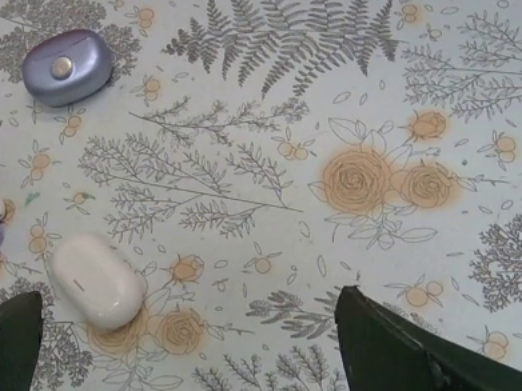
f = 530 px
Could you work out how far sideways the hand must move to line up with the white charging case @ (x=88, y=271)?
6.3 cm to the left
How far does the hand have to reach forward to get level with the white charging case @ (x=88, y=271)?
10.7 cm
